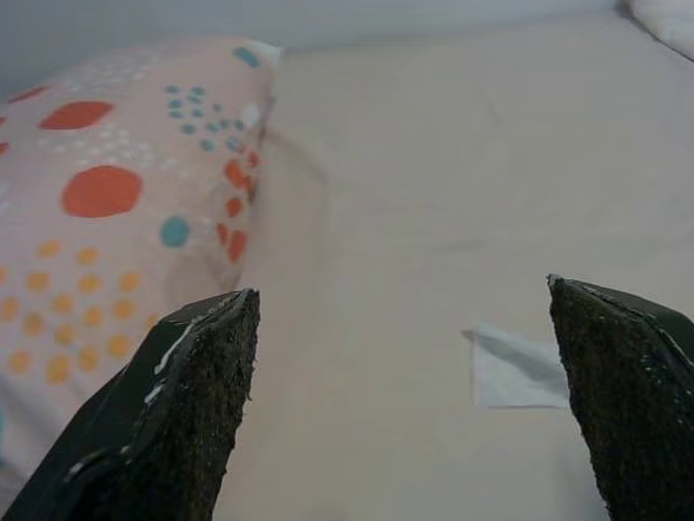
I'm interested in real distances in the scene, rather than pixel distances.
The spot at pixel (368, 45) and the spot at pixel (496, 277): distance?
0.612 meters

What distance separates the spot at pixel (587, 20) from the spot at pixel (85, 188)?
0.930 meters

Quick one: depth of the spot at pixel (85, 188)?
0.402 meters

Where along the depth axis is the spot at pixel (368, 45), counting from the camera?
0.909 meters

